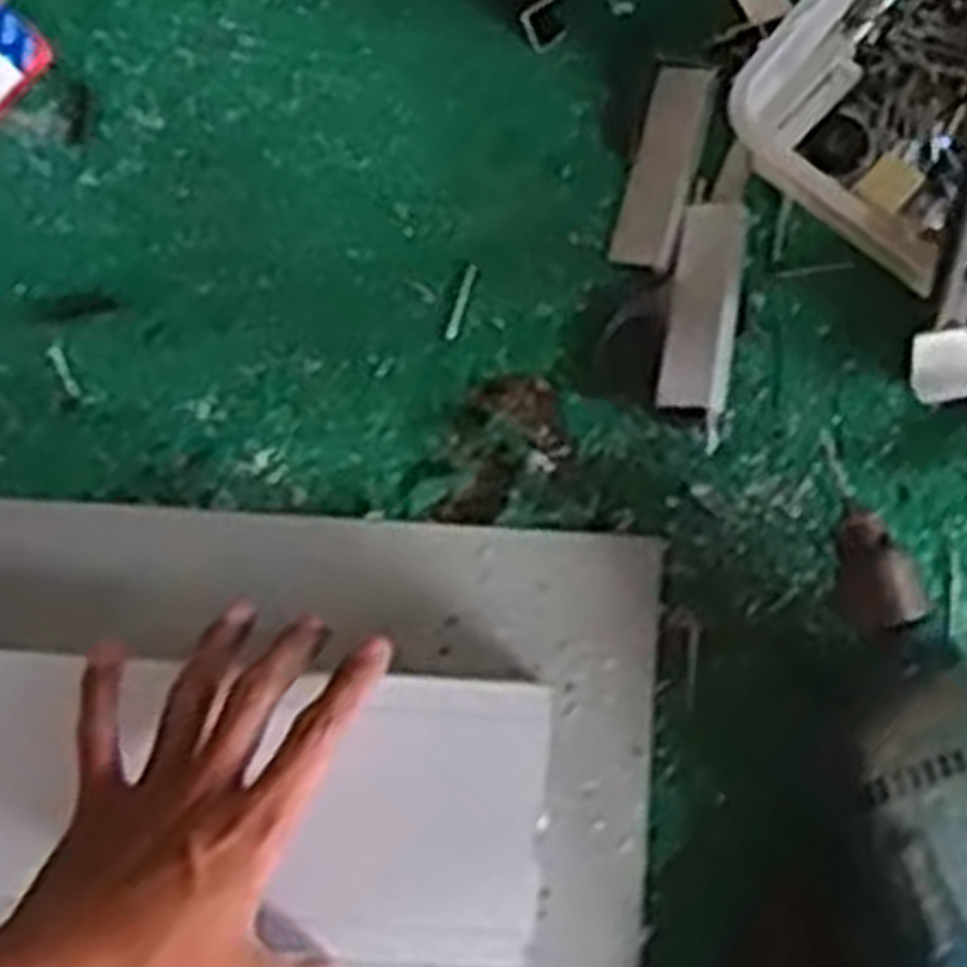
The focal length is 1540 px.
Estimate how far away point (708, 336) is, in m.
0.66
